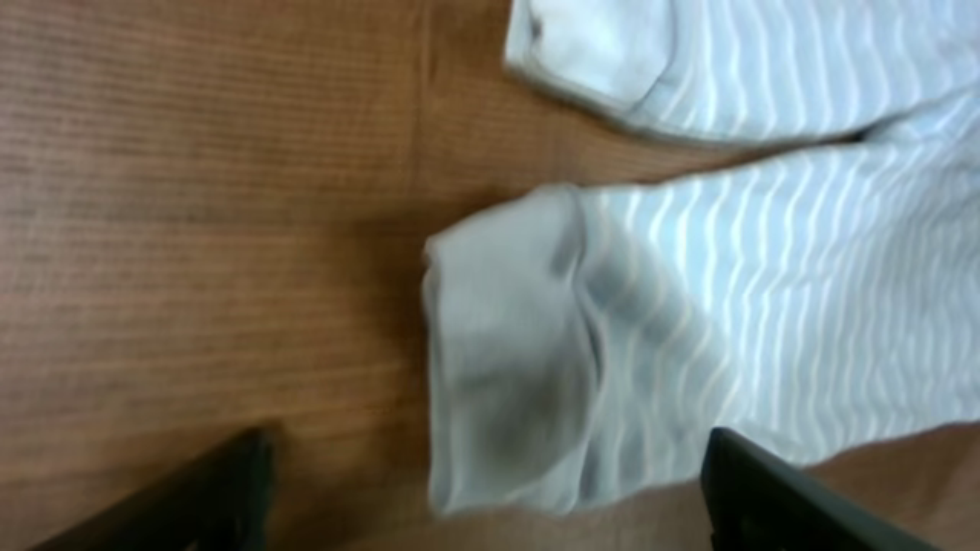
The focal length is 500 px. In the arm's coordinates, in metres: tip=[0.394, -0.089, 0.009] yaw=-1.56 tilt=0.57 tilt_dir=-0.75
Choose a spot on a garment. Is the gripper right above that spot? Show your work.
Garment: at (746, 299)
Going straight down, the gripper lands at: (456, 425)
Offset right in the picture ~ 0.093 m
Offset up in the picture ~ 0.025 m
Picture right, in the arm's axes = (cos(yaw), sin(yaw)) = (cos(-1.56), sin(-1.56)) = (0.011, -1.000)
Picture up, in the arm's axes = (-sin(yaw), cos(yaw)) = (1.000, 0.011)
Move = offset right * picture right + offset up * picture up = 0.093 * (0.011, -1.000) + 0.025 * (1.000, 0.011) = (0.026, -0.093) m
Target = tip + move = (0.394, -0.089) + (0.026, -0.093) = (0.420, -0.182) m
Length of the move = sqrt(0.026**2 + (-0.093)**2) = 0.097 m
Lined up (within 0.02 m)? 0.097 >= 0.02, so no
